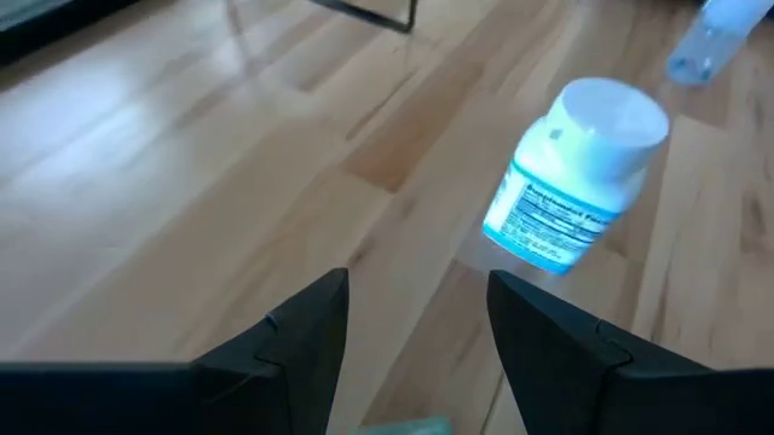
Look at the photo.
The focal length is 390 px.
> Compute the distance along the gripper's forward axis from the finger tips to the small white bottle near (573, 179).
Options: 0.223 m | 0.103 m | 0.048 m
0.048 m
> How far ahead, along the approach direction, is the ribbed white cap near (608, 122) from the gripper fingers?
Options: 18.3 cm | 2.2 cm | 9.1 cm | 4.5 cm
4.5 cm
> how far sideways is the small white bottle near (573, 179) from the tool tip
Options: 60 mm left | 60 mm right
60 mm right
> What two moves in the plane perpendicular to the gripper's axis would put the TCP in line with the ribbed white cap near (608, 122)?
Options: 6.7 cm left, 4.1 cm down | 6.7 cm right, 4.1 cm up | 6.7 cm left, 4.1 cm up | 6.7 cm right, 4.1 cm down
6.7 cm right, 4.1 cm up
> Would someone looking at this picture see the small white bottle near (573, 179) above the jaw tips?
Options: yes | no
yes
